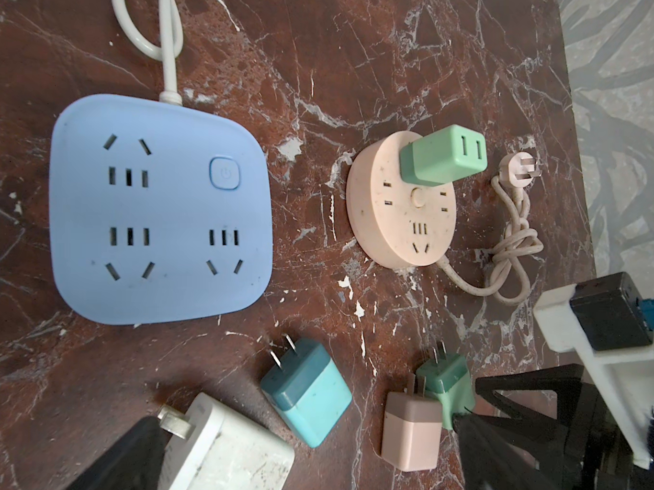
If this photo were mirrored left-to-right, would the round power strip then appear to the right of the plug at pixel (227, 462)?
No
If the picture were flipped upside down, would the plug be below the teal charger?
No
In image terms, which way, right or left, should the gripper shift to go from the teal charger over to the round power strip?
Right
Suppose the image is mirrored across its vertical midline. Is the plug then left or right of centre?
Right
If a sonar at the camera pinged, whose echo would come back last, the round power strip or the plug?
The round power strip
